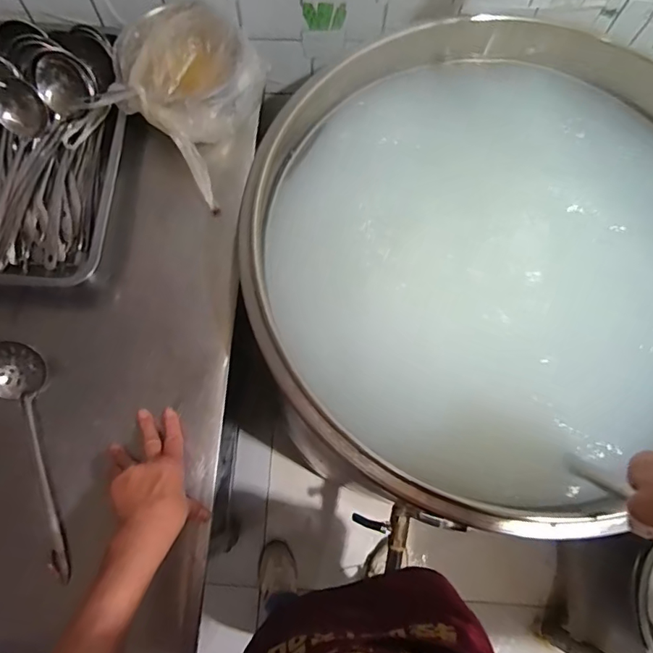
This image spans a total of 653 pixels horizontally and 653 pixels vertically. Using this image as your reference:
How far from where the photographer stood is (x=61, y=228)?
599mm

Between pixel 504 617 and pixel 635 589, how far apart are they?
1.089 feet

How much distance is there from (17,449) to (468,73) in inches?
30.12

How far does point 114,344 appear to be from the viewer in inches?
23.19

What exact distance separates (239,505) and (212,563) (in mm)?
146

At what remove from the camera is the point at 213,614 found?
1091 mm

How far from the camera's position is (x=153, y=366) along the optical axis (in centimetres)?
58.2

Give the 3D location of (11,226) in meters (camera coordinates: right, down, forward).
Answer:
(-0.385, -0.121, 0.587)

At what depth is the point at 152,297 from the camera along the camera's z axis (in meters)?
0.61

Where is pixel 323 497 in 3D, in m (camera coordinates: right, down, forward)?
(-0.010, 0.440, 1.220)

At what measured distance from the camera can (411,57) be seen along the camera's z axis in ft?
2.12

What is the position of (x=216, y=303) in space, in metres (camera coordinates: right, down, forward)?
(-0.140, -0.027, 0.606)

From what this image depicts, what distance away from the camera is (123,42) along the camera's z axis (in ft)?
1.98

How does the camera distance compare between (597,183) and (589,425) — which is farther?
(597,183)

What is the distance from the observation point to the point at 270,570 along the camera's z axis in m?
1.13

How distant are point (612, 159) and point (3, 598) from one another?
96.3cm

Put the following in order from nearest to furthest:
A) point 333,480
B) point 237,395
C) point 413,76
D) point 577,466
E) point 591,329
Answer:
point 577,466 → point 591,329 → point 413,76 → point 237,395 → point 333,480

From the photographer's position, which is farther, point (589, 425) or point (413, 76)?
point (413, 76)

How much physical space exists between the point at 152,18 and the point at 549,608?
140.2 centimetres

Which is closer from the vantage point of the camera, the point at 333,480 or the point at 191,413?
the point at 191,413

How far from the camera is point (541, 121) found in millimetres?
658

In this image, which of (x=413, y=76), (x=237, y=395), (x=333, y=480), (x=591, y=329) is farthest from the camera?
(x=333, y=480)

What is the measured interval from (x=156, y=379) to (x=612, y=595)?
101.4 cm
